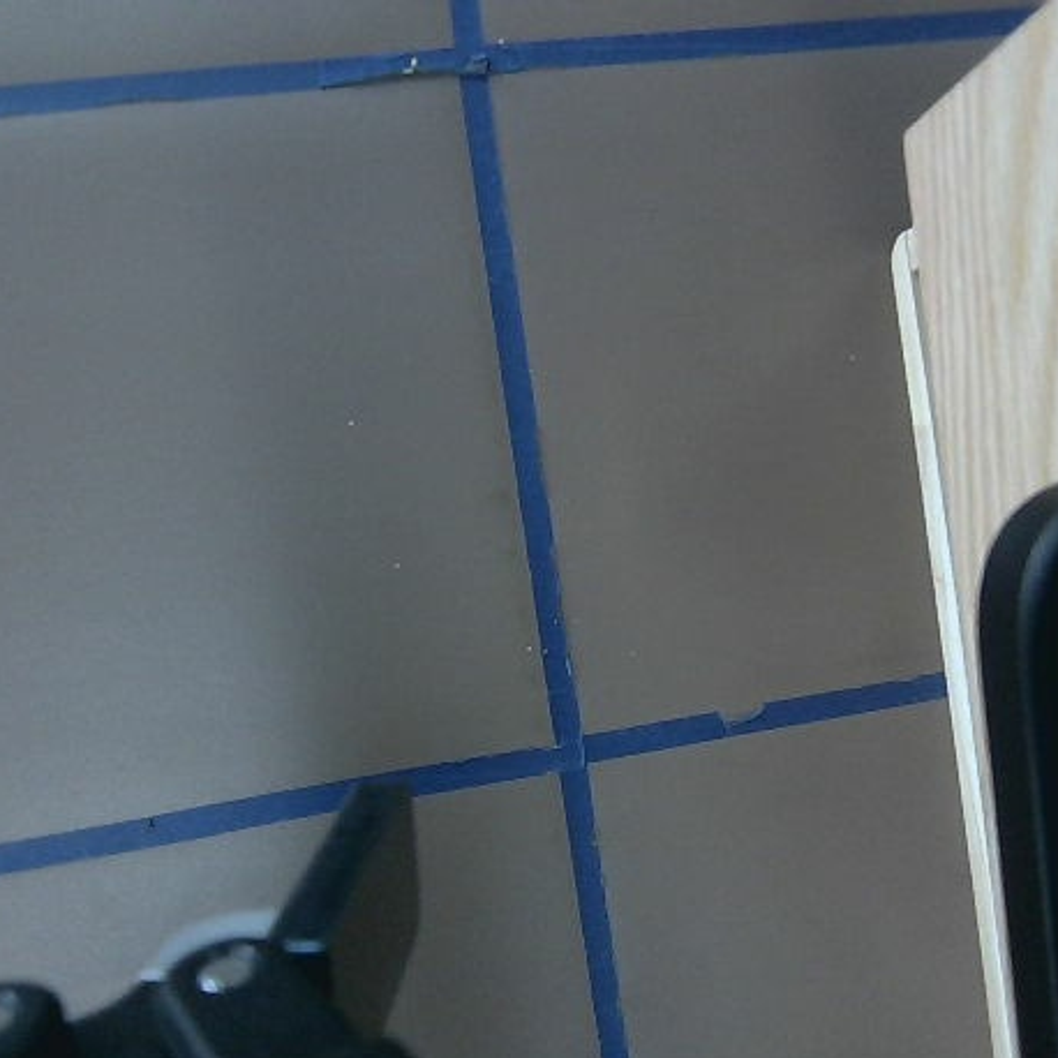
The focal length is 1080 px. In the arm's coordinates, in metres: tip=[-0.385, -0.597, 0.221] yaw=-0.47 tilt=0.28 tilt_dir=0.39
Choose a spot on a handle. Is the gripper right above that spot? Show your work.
Handle: pixel (1033, 763)
Where the gripper would land: (593, 668)
Error right in the picture ≈ 0.033 m
Error up in the picture ≈ 0.011 m, ignoring height (the point only appears below the landing spot because of the viewpoint)
Picture right, in the arm's axes = (cos(yaw), sin(yaw)) = (cos(-0.47), sin(-0.47)) = (0.892, -0.453)
Picture up, in the arm's axes = (-sin(yaw), cos(yaw)) = (0.453, 0.892)
Move = error right × picture right + error up × picture up = 0.033 × (0.892, -0.453) + 0.011 × (0.453, 0.892) = (0.034, -0.005) m
New position = tip + move = (-0.385, -0.597) + (0.034, -0.005) = (-0.351, -0.602) m
Distance to move = √(0.034² + (-0.005)²) = 0.034 m
Lined up (within 0.02 m)? 0.034 ≥ 0.02, so no
